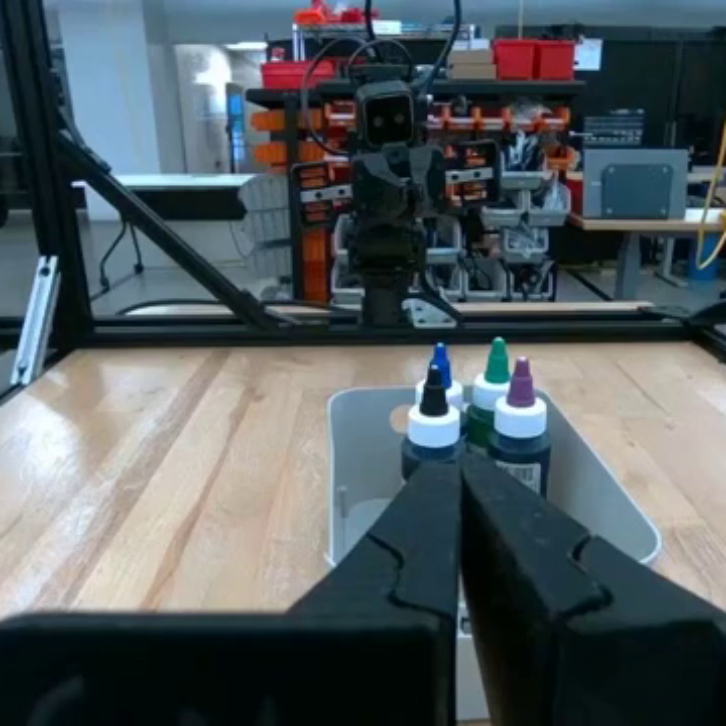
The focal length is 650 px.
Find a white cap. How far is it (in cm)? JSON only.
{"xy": [521, 422], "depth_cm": 34.8}
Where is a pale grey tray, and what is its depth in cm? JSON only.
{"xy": [583, 491], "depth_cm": 34.1}
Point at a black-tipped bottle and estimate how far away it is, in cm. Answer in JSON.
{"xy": [432, 444], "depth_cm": 34.3}
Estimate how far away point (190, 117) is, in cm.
448.7
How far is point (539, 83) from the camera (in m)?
2.157
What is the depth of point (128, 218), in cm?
70.8
